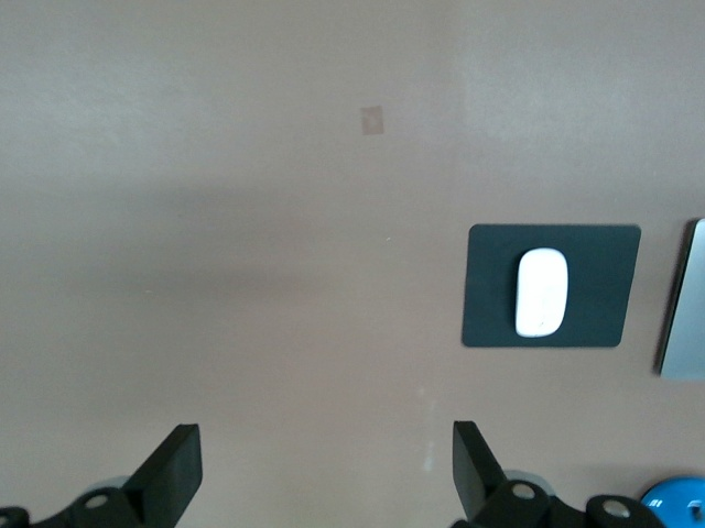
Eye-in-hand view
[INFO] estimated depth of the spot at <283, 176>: 19.3 inches
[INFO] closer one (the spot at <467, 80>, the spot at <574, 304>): the spot at <467, 80>
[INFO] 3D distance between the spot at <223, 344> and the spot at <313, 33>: 15.2 inches
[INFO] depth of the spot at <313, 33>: 17.5 inches
